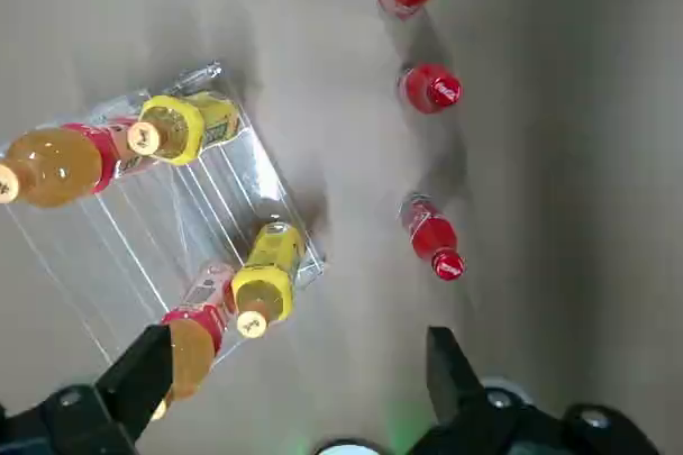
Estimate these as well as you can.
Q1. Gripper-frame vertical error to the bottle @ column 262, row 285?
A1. down: 8 cm

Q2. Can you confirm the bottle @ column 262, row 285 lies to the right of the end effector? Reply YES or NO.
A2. NO

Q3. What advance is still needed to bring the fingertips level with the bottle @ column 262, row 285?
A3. 28 cm

